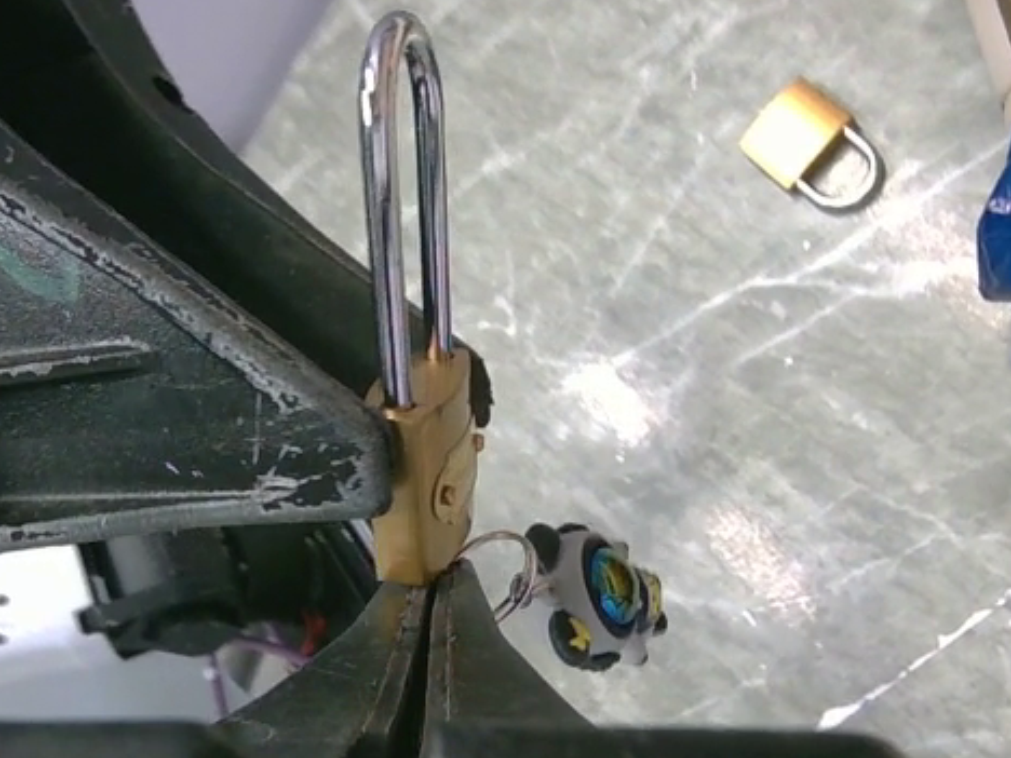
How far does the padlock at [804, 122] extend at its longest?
5.9 cm
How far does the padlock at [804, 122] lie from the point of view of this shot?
35.4 cm
